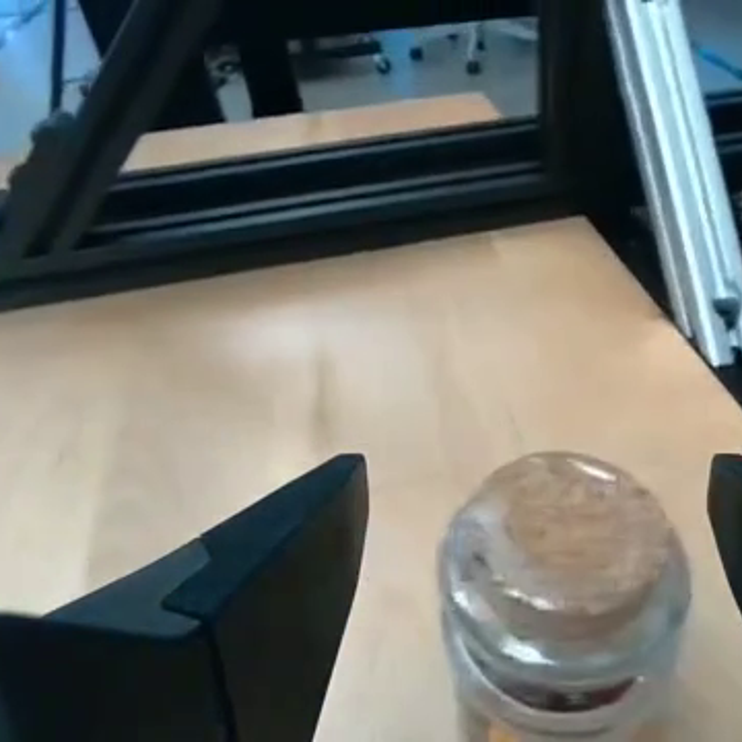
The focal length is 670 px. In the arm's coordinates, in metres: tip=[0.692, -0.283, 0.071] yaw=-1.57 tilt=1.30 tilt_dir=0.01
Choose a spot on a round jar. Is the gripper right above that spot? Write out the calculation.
Round jar: at (565, 567)
Spot straight below the gripper: (535, 493)
Offset right in the image ~ 0.003 m
Offset up in the image ~ -0.017 m
Image right, in the arm's axes = (cos(yaw), sin(yaw)) = (cos(-1.57), sin(-1.57)) = (0.001, -1.000)
Image up, in the arm's axes = (-sin(yaw), cos(yaw)) = (1.000, 0.001)
Move = offset right * image right + offset up * image up = 0.003 * (0.001, -1.000) + (-0.017) * (1.000, 0.001) = (-0.017, -0.003) m
New position = tip + move = (0.692, -0.283) + (-0.017, -0.003) = (0.675, -0.286) m
Distance to move = sqrt((-0.017)**2 + (-0.003)**2) = 0.017 m
Lined up (within 0.02 m)? 0.017 < 0.02, so yes
